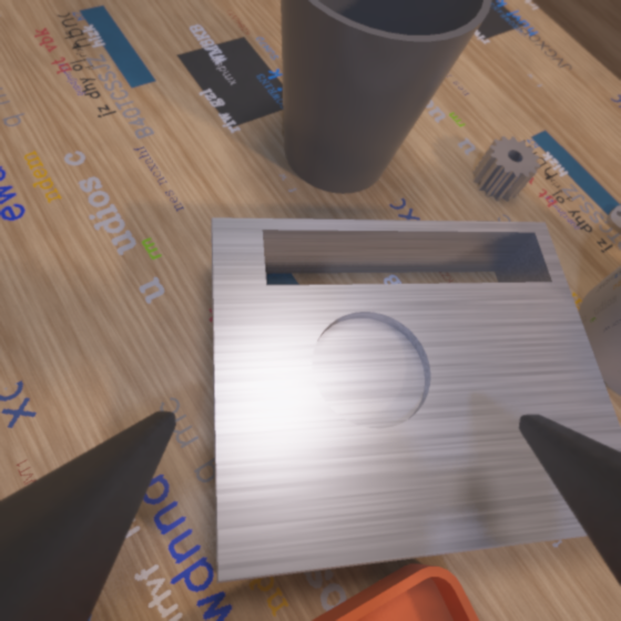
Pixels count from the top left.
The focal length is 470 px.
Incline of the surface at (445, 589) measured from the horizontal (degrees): 89
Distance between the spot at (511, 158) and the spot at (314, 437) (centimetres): 20
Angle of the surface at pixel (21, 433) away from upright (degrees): 90
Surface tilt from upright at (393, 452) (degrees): 90
